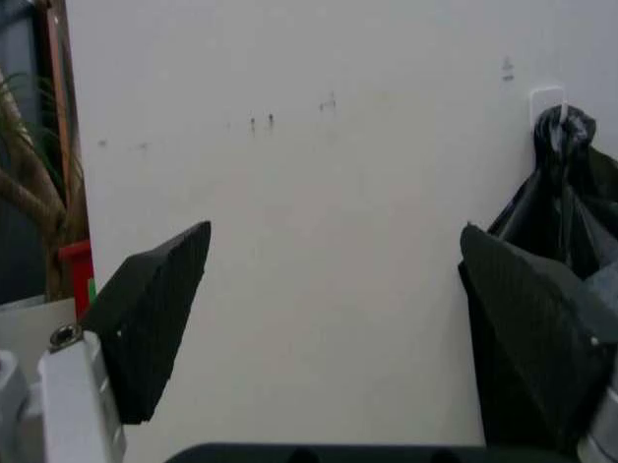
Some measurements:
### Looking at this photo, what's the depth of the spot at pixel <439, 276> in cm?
51.8

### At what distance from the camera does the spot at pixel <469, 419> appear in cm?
51.2

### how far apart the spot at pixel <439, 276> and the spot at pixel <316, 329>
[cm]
21.1

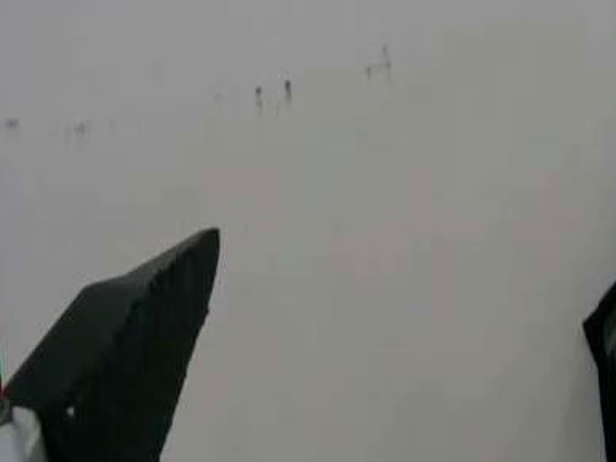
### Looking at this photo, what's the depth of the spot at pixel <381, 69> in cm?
54.4

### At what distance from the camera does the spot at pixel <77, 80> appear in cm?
60.4

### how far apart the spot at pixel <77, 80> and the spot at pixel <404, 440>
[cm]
45.7

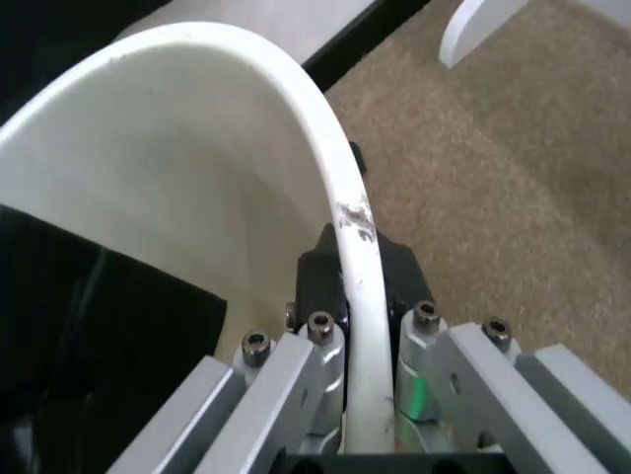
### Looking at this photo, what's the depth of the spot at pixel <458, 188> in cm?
37.8

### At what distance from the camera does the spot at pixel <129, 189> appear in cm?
21.0

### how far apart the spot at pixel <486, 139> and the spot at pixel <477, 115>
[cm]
3.2

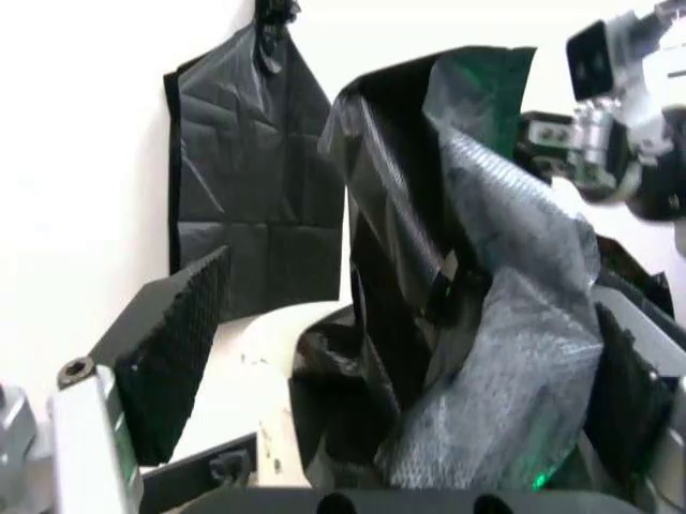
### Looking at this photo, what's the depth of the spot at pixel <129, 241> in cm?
46.6

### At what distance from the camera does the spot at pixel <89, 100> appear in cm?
42.5

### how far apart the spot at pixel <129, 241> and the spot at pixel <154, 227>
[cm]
3.5

